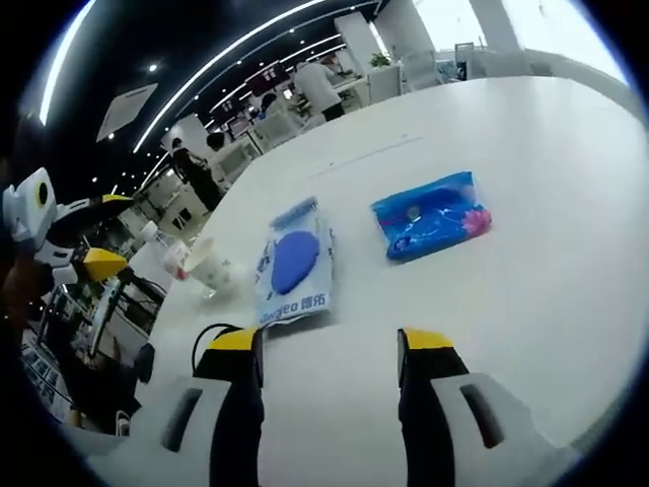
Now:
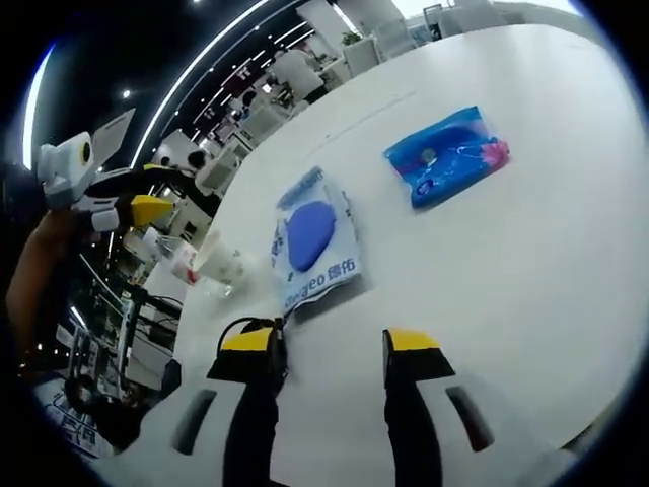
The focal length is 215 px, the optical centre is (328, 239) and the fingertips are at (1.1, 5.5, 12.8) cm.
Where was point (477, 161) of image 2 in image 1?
[457, 226]
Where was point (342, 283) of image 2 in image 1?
[311, 314]
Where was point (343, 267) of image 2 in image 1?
[314, 300]
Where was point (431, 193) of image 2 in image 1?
[406, 250]
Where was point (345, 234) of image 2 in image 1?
[323, 270]
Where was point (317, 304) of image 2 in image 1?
[288, 326]
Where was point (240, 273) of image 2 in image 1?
[226, 281]
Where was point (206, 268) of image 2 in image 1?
[196, 271]
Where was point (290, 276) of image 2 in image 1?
[269, 295]
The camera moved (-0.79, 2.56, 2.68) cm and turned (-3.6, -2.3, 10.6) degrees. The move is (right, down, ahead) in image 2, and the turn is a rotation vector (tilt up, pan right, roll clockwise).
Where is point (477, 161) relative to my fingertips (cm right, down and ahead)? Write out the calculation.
Same point in image 1: (457, 226)
Lens distortion: too large to triangulate
Estimated depth ≈ 16.9 cm
Right of the camera ≈ 15.1 cm
Down from the camera ≈ -7.9 cm
From the fingertips = (right, down, depth) − fingertips = (15.1, -7.9, 16.9) − (1.1, 5.5, 12.8) = (14.0, -13.4, 4.1) cm
Would the fingertips close on that exact spot? no
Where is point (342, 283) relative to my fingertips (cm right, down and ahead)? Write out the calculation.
Same point in image 1: (311, 314)
Lens distortion: too large to triangulate
Estimated depth ≈ 19.0 cm
Right of the camera = (x − centre x) × depth / focal length = (342 − 328) × 19.0 / 215 = 1.2 cm
Down from the camera = (y − centre y) × depth / focal length = (283 − 239) × 19.0 / 215 = 3.9 cm
From the fingertips = (right, down, depth) − fingertips = (1.2, 3.9, 19.0) − (1.1, 5.5, 12.8) = (0.1, -1.6, 6.2) cm
Would the fingertips close on that exact spot? no
